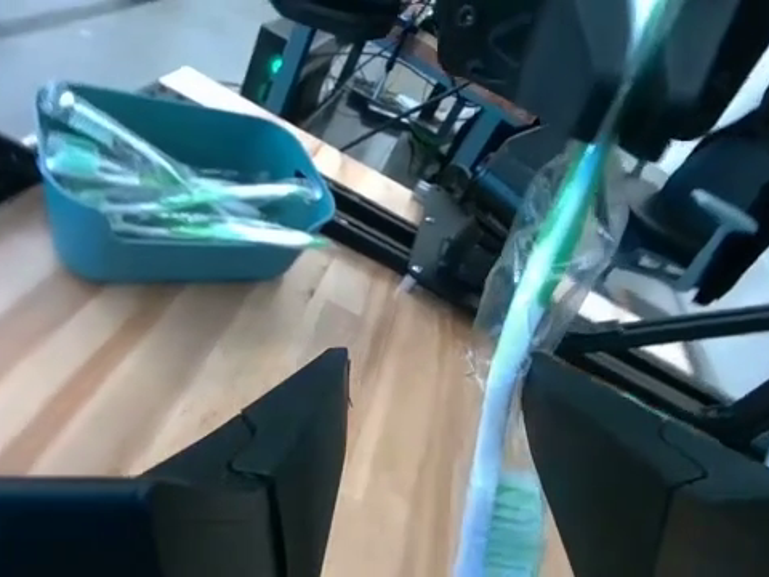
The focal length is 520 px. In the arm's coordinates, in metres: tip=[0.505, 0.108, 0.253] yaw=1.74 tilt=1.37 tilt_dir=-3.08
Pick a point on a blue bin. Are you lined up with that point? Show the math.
Blue bin: pixel (178, 202)
Going straight down, the gripper lands at: (437, 383)
Gap right in the image: about -0.118 m
Gap up in the image: about 0.288 m
Image right, in the arm's axes = (cos(yaw), sin(yaw)) = (cos(1.74), sin(1.74)) = (-0.168, 0.986)
Image up, in the arm's axes = (-sin(yaw), cos(yaw)) = (-0.986, -0.168)
Move = gap right * image right + gap up * image up = -0.118 * (-0.168, 0.986) + 0.288 * (-0.986, -0.168) = (-0.264, -0.165) m
Goal = tip + move = (0.505, 0.108) + (-0.264, -0.165) = (0.241, -0.057) m
Distance to move = sqrt((-0.264)^2 + (-0.165)^2) = 0.311 m
Lined up (within 0.02 m)? 0.311 >= 0.02, so no
